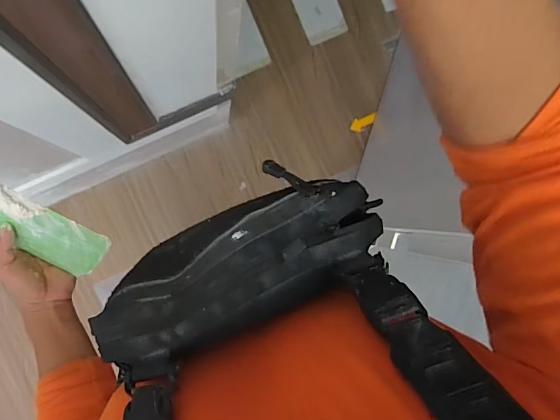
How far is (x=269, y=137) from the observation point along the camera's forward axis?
4.770ft

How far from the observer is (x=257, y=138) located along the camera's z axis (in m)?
1.44

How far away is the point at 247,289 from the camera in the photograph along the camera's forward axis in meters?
0.29

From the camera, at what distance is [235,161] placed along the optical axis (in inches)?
57.05

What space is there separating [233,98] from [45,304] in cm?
107.6

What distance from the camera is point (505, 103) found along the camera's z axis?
267 millimetres

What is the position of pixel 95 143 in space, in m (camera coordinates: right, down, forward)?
(-0.463, -0.165, 0.996)

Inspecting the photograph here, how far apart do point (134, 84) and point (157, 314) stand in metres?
0.54

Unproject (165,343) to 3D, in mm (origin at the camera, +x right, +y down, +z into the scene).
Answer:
(-79, 92, 266)

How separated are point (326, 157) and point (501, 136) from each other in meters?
1.20

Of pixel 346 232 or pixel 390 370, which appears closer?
pixel 390 370

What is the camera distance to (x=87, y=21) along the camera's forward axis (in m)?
0.48

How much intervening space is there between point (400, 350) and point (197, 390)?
0.445ft

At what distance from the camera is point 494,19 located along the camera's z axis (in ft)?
0.81

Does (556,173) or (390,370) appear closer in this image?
(390,370)

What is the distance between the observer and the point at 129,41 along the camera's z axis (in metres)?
0.56

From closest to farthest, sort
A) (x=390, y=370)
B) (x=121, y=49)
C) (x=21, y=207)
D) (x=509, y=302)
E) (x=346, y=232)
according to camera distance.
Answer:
(x=390, y=370) → (x=509, y=302) → (x=346, y=232) → (x=21, y=207) → (x=121, y=49)

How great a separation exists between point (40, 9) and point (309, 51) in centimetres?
117.1

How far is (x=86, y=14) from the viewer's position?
46.0 centimetres

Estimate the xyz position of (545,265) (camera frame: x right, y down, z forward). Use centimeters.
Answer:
(14.9, 3.2, 24.1)

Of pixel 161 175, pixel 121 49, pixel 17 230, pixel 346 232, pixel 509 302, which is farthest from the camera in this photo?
pixel 161 175

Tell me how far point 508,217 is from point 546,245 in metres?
0.03

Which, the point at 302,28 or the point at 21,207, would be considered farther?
the point at 302,28
